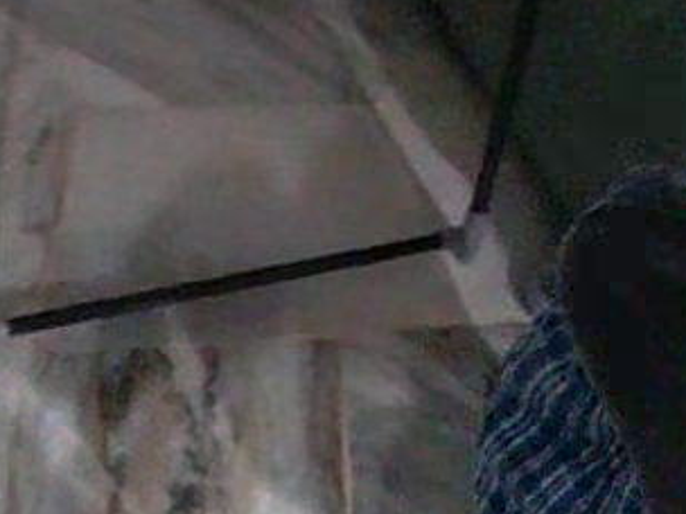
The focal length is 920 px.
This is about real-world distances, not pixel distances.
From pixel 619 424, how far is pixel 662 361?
0.012 meters

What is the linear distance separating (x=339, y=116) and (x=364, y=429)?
1.235 ft

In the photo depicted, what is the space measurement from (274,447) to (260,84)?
0.431m

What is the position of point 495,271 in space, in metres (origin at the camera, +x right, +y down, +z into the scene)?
(0.161, 0.014, 1.028)

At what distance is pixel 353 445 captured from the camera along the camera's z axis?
86.8 centimetres

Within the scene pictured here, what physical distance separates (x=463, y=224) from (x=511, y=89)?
174 millimetres

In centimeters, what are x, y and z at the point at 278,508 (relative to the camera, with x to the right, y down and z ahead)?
(-5.7, 21.6, 81.5)

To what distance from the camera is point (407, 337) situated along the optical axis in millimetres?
947

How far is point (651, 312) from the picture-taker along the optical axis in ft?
0.292

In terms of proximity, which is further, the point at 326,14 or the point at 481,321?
the point at 326,14

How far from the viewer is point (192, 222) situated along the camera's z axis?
3.061 ft

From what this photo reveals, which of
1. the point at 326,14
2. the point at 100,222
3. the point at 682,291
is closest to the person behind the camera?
the point at 682,291

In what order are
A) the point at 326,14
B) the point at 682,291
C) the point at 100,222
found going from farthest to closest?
the point at 326,14
the point at 100,222
the point at 682,291

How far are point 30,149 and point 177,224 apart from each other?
172mm

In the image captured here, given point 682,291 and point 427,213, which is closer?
point 682,291

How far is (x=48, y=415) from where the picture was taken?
2.582 ft

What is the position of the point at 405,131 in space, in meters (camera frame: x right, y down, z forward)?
(0.071, -0.148, 1.091)

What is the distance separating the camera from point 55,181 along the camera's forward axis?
906mm

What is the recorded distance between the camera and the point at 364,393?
35.38 inches

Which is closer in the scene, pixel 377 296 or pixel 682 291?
pixel 682 291

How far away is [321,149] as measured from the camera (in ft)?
3.395

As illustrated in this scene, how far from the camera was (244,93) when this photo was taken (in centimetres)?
104.5

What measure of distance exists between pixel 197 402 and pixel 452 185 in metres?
0.406
